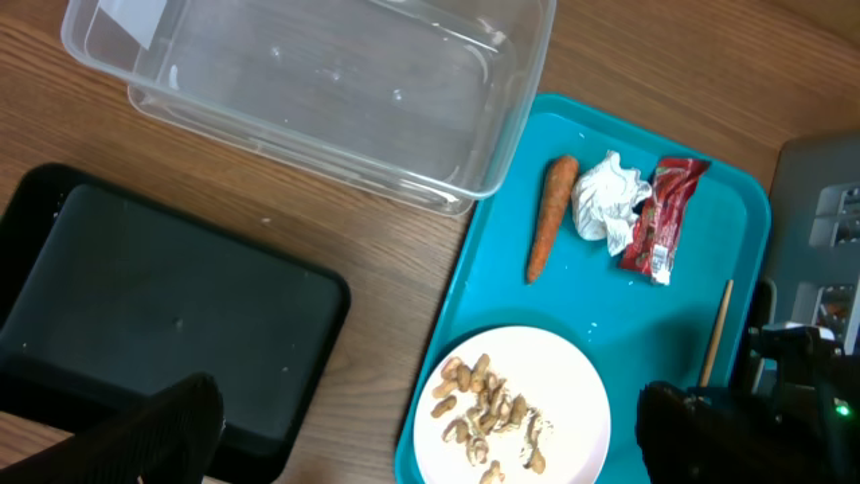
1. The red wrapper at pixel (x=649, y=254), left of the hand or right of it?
right
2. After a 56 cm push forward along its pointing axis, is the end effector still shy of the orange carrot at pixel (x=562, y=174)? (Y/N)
N.
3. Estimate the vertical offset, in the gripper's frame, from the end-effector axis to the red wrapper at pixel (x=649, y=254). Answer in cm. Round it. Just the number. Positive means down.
+12
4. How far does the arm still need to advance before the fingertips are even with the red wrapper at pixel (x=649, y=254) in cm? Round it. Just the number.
30
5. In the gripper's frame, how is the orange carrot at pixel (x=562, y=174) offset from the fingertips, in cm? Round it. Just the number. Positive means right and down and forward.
+12, +5, +33
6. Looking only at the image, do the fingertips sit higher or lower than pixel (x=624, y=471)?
Higher.
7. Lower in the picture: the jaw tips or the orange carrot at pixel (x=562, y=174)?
The jaw tips.
